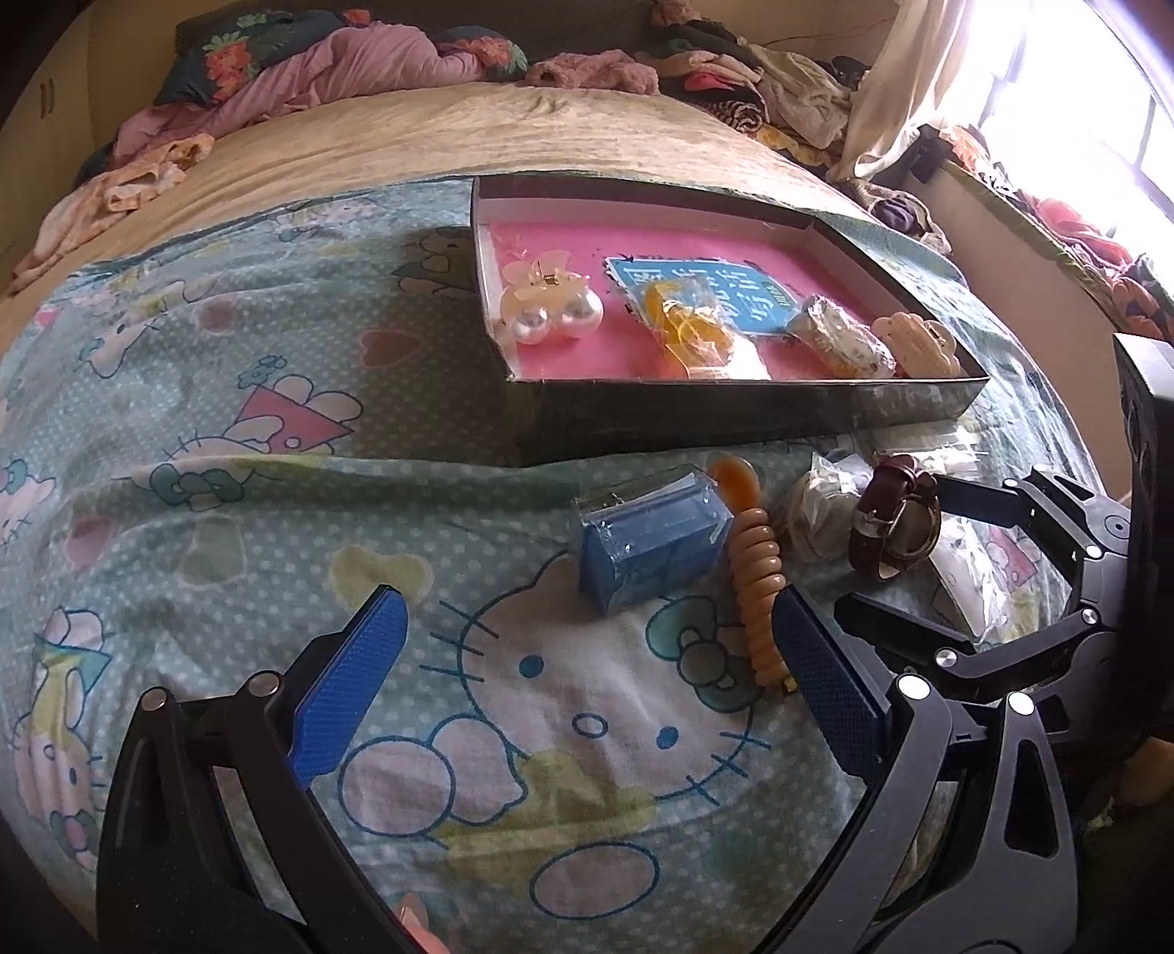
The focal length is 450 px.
I'm wondering whether the blue box seen at (650,534) is less wide than 1.9 centimetres. True or false? False
Give me the range from the camera to the blue box seen at (650,534). [cm] Just the number. 11.8
Say the depth of the shallow box seen at (588,395). [cm] Just the number. 13.5
distance camera the Hello Kitty sheet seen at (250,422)
[cm] Just the number. 15.1
